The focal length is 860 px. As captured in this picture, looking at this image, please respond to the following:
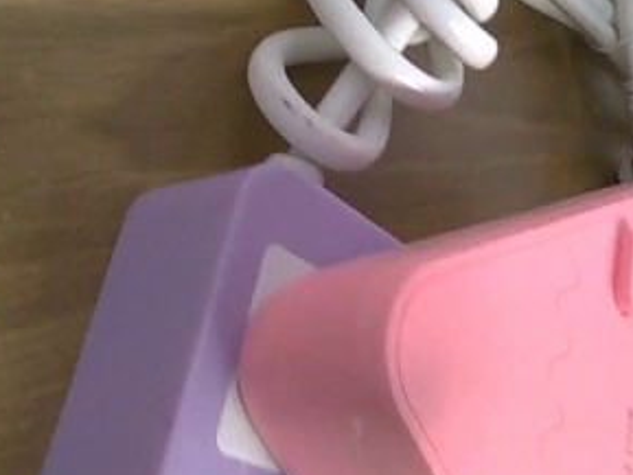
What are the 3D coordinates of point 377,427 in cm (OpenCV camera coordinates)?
(0.8, 2.4, 10.9)

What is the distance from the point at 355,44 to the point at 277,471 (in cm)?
8.5

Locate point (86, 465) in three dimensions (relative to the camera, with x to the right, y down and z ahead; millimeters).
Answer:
(-33, 33, 127)

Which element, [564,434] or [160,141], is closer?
[564,434]

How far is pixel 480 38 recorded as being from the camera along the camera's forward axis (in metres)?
0.177

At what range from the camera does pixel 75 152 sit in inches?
5.86

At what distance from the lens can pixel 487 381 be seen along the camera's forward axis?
4.67 inches

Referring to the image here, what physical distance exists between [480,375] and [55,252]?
7.2cm

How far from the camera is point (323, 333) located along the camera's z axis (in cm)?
11.4

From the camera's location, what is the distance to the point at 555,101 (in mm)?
276

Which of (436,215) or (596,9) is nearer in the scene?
(436,215)

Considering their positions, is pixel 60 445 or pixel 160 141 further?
pixel 160 141

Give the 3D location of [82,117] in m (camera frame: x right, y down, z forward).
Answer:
(-0.040, -0.020, 0.151)

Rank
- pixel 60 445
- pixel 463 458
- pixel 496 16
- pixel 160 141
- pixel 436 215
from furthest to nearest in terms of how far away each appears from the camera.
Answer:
1. pixel 496 16
2. pixel 436 215
3. pixel 160 141
4. pixel 60 445
5. pixel 463 458

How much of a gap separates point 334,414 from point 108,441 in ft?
0.115

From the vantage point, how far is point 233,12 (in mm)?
179

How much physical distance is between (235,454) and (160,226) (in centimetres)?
4.1

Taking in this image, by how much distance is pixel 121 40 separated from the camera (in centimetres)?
15.9

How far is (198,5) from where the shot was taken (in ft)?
0.566

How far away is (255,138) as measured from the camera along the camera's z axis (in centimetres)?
17.9

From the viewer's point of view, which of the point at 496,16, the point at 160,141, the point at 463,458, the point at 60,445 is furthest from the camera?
the point at 496,16

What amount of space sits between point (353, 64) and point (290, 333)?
0.080 meters

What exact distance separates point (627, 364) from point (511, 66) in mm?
135
